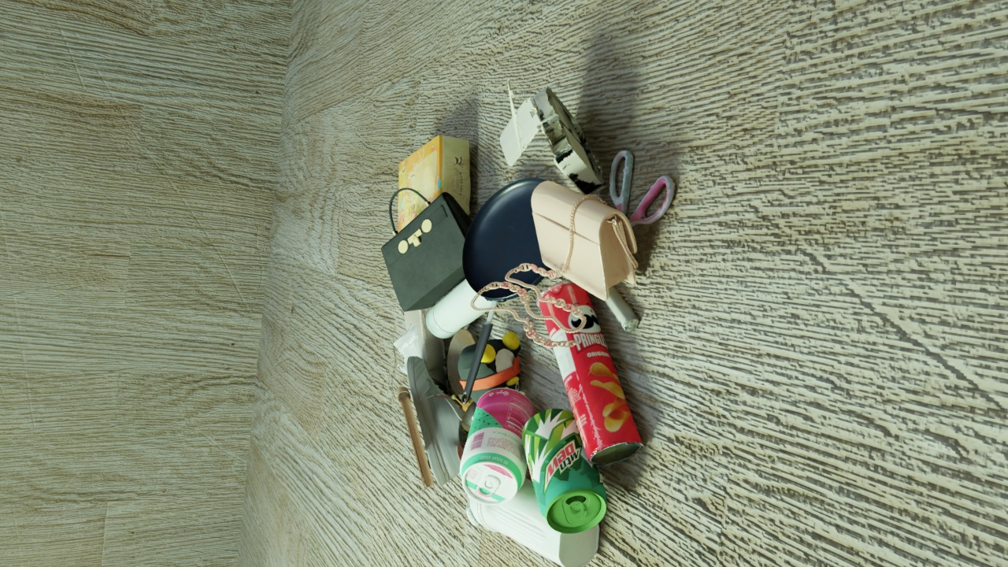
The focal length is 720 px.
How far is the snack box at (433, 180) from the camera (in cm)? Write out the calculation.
Edges: (467, 140), (398, 230)
Real size across the line of sight ≈ 21.5 cm
Size in pixels = √((467 - 398)² + (230 - 140)²) = 113 px
Distance = focal length · real size / size in pixels = 720 · 21.5 / 113 = 137.0 cm
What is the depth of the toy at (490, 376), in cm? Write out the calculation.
Edges: (515, 332), (466, 424)
Real size across the line of sight ≈ 16.0 cm
Size in pixels = √((515 - 466)² + (424 - 332)²) = 104 px
Distance = focal length · real size / size in pixels = 720 · 16.0 / 104 = 110.8 cm
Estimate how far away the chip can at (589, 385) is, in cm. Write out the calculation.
Edges: (559, 283), (618, 460)
Real size across the line of sight ≈ 23.7 cm
Size in pixels = √((618 - 559)² + (460 - 283)²) = 187 px
Distance = focal length · real size / size in pixels = 720 · 23.7 / 187 = 91.3 cm
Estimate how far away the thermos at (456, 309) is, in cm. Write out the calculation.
Edges: (430, 333), (482, 296)
Real size across the line of sight ≈ 10.8 cm
Size in pixels = √((482 - 430)² + (333 - 296)²) = 64 px
Distance = focal length · real size / size in pixels = 720 · 10.8 / 64 = 121.5 cm
